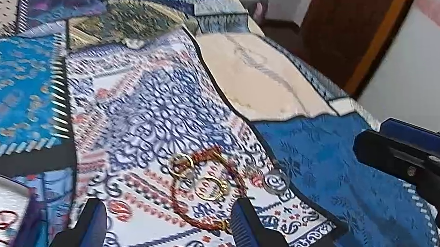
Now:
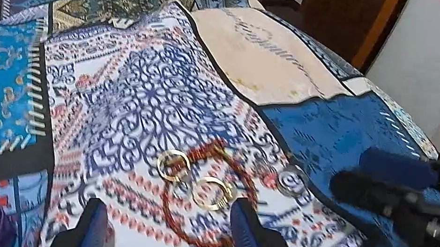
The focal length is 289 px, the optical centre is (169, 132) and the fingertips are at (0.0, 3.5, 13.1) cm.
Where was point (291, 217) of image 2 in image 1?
[274, 209]
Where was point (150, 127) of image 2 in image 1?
[162, 134]
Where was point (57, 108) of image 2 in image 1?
[78, 116]
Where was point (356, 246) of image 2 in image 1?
[326, 232]
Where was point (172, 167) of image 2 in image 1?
[179, 166]
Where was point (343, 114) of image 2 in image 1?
[325, 130]
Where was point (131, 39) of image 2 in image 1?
[144, 59]
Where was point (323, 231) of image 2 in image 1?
[300, 221]
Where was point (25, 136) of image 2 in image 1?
[50, 138]
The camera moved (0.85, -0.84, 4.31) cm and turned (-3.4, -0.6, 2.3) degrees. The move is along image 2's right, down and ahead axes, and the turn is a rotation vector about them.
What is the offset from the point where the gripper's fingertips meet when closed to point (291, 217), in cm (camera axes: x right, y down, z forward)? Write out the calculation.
Same point in image 1: (274, 209)
Lens distortion: noticeable, but triangulation still works here
Without the rotation = (274, 209) rotated by (3.4, 0.6, -2.3) degrees = (279, 187)
Disparity in y = 187 - 217 = -30 px
Pixels from centre = 187 - 132 = 55 px
Depth = (focal length · move down - pixels from centre · move ahead) / disparity = (289 · (-0.84) - 55 · 4.31) / (-30) = (-242.76 - 237.05) / (-30) = -479.81 / (-30) = 16.0 cm
Right of the camera ≈ 7.5 cm
Down from the camera ≈ 5.2 cm
Offset = (right, down, depth) - fingertips = (7.5, 5.2, 16.0) - (0.0, 3.5, 13.1) = (7.5, 1.7, 2.9) cm
Between the fingers? no
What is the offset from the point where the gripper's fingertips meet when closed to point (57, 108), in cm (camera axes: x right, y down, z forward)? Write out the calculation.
Same point in image 1: (78, 116)
Lens distortion: too large to triangulate
Estimated depth ≈ 24.1 cm
Right of the camera ≈ -9.9 cm
Down from the camera ≈ -2.1 cm
Offset = (right, down, depth) - fingertips = (-9.9, -2.1, 24.1) - (0.0, 3.5, 13.1) = (-9.9, -5.6, 11.0) cm
Between the fingers? no
